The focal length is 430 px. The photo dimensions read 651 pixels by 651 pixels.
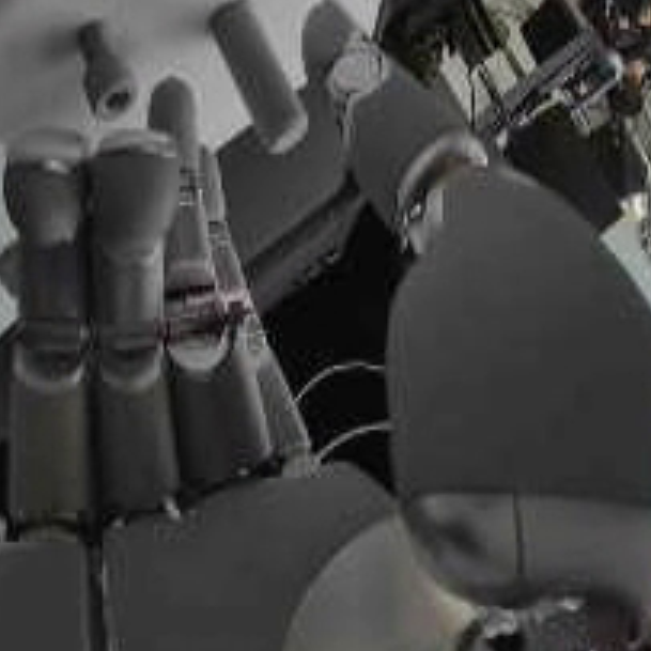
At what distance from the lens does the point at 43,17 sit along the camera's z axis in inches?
3.23

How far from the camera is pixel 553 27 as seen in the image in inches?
45.62

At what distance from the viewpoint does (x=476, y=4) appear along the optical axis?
1005 millimetres

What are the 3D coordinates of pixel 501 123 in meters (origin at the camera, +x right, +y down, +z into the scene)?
(0.474, -0.416, 1.026)

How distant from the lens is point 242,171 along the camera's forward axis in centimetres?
29.9

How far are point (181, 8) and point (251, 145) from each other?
0.511ft

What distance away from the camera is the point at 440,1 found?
0.949 metres

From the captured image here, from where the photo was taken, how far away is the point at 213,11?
4.97 inches

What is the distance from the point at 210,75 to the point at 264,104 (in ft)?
0.155

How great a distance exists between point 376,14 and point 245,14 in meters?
0.120

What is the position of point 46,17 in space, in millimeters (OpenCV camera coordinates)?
(-72, -60, 83)

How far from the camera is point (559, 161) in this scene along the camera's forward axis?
1.058 metres

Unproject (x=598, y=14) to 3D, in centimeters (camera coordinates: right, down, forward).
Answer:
(167.2, -142.0, 197.4)

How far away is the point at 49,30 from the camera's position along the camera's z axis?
0.087 meters

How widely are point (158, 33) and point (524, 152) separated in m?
1.169

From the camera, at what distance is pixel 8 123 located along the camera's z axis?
10.4cm
